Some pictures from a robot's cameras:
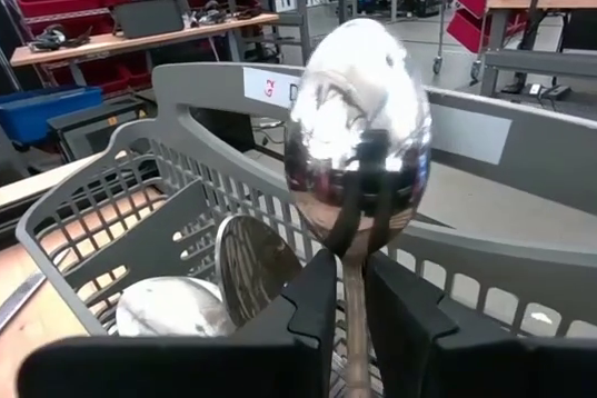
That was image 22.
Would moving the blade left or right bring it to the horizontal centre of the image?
right
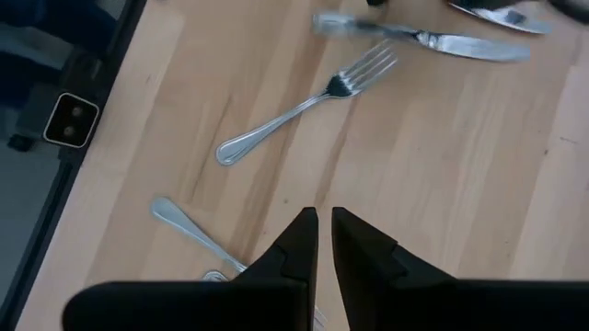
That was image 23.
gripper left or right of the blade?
left
